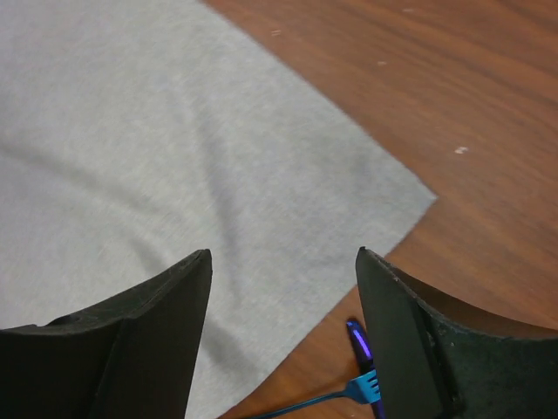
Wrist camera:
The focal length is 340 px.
How far is it from the fingertips to the blue fork?
=> 18.9 cm
Along the approach axis only, how far from the fingertips to the cloth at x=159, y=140?
=> 17.4 cm
Which way, and how far, should the hand shift sideways to be centered on the cloth?
=> left by 11.6 cm
